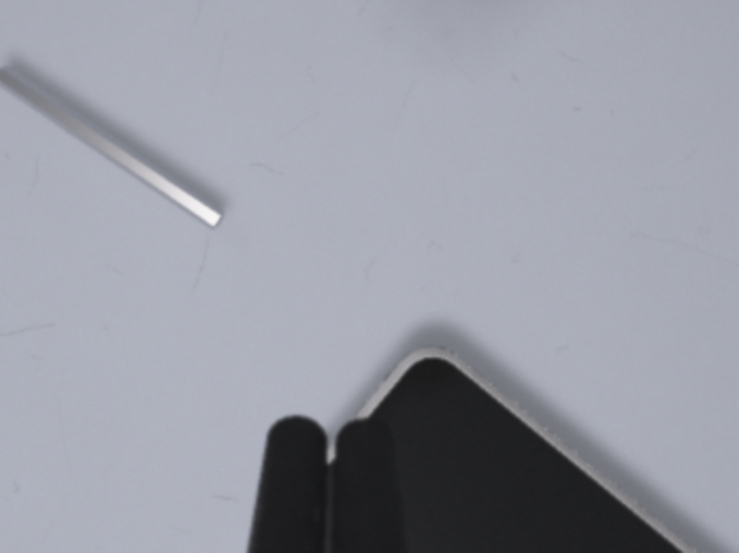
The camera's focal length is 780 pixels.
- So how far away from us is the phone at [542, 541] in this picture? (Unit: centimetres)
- Approximately 20.3 centimetres
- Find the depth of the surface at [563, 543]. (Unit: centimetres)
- Approximately 20.3 centimetres
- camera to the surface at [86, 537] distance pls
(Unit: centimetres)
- Approximately 20.7 centimetres
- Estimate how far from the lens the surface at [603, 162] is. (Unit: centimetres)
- Approximately 20.5 centimetres
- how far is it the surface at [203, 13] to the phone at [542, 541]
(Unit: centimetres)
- Approximately 16.1 centimetres
